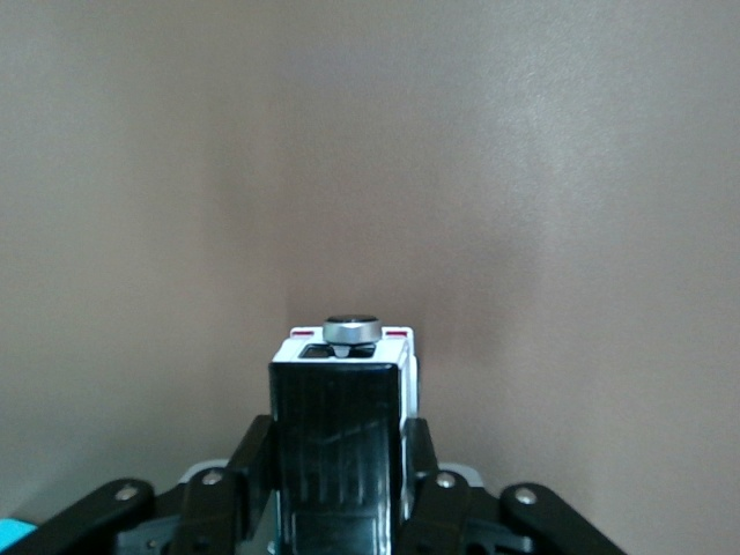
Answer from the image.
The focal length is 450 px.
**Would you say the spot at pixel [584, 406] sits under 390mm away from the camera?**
yes

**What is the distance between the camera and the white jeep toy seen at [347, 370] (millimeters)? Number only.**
135

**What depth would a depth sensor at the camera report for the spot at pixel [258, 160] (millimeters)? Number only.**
192

